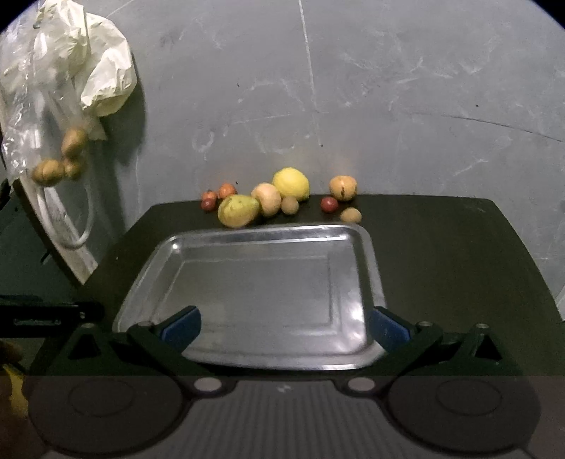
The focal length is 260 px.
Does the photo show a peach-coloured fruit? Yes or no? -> Yes.
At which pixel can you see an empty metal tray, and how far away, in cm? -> [268, 234], 37 centimeters
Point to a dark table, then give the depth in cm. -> [441, 254], 31 centimeters
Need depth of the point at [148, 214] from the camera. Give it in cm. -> 50 centimeters.
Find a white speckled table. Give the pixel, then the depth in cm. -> Can't see any white speckled table.
